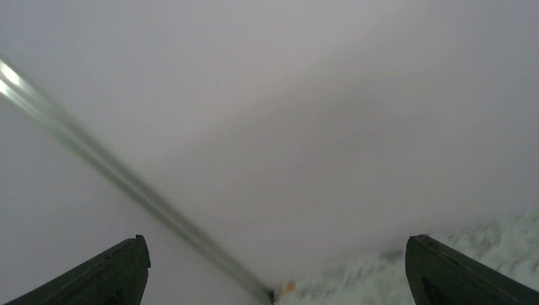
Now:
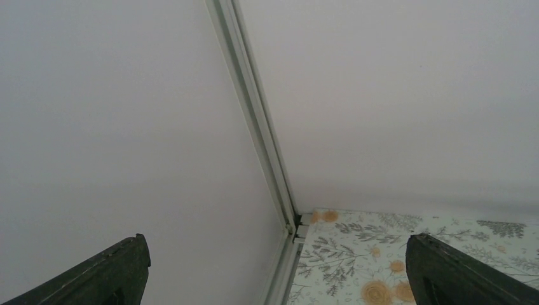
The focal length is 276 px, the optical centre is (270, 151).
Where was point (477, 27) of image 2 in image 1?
[302, 173]
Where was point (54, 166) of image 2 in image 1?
out of view
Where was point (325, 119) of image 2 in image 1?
[253, 233]
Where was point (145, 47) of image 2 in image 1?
hidden
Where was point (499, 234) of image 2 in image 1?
[391, 259]
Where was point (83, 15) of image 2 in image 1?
hidden
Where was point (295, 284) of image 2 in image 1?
out of view
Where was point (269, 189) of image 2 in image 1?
[240, 285]
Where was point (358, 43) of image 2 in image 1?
[246, 196]
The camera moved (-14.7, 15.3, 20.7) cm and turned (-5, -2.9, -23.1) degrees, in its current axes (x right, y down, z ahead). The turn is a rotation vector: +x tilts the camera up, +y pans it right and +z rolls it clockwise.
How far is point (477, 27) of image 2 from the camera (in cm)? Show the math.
Match in image 1: (302, 173)
Lens distortion: small
Corrected for the turn = (302, 173) rotated by (5, 2.9, 23.1) degrees = (309, 163)
Shift in x = 309 - 477 = -168 px
Pixels from centre = 309 - 270 = 39 px
Depth = (focal length * move right - pixels from centre * move ahead) / shift = (276 * (-14.7) - 39 * 20.7) / (-168) = (-4057.2 - 807.3) / (-168) = -4864.5 / (-168) = 29.0 cm
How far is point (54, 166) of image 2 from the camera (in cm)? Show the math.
Match in image 1: out of view, so can't triangulate
Estimated depth: about 18.2 cm
